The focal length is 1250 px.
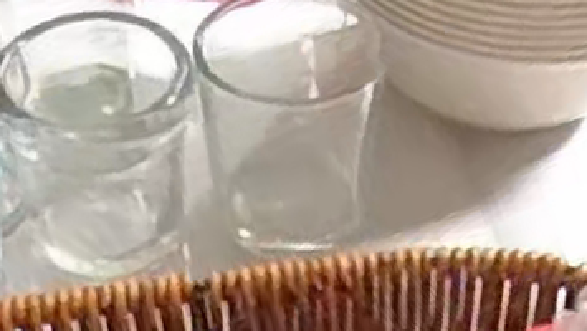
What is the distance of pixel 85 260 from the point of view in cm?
37.5

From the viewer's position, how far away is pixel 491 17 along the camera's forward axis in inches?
15.04

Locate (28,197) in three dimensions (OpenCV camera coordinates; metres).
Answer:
(-0.078, 0.009, 0.366)

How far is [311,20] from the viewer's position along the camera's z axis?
14.70 inches

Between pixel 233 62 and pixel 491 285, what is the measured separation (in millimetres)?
137

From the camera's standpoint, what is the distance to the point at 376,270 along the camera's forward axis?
0.285 meters

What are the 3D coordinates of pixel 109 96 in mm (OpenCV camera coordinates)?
(-61, -23, 413)

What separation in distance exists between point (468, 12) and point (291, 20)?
0.181 ft

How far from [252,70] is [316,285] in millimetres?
126

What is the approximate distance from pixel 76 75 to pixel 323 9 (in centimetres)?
8.8

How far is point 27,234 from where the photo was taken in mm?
381

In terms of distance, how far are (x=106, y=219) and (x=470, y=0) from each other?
5.21 inches

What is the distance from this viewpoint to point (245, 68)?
0.395 metres

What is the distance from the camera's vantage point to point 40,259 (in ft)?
1.229

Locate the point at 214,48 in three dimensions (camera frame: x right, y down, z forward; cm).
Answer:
(-2.5, -3.7, 39.5)

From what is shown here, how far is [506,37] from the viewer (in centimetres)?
38.3

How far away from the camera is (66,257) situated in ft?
1.234
